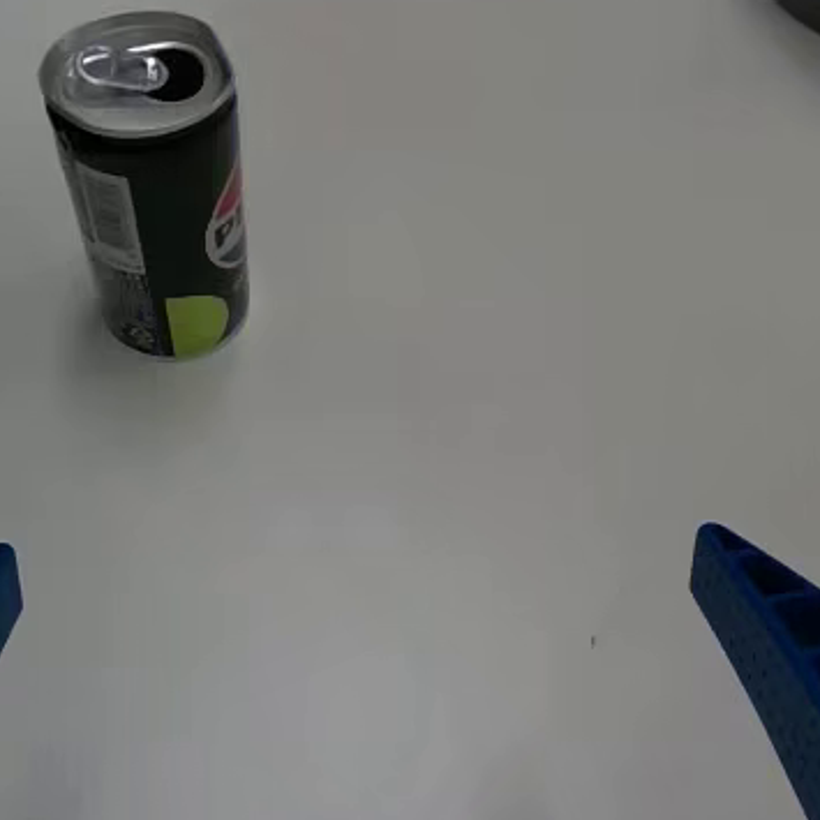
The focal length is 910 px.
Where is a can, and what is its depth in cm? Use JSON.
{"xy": [146, 130], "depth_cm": 23.0}
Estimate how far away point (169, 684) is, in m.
0.241
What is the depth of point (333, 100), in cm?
39.2
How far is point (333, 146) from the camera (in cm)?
37.4
